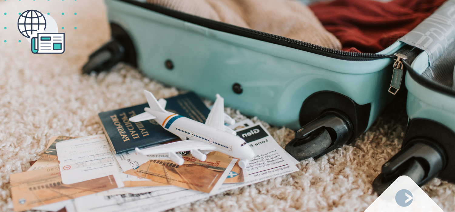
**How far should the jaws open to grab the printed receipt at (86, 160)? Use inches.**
2.7 inches

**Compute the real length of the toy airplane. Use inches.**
5.5 inches

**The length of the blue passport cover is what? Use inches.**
5.1 inches

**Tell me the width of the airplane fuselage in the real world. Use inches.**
0.7 inches

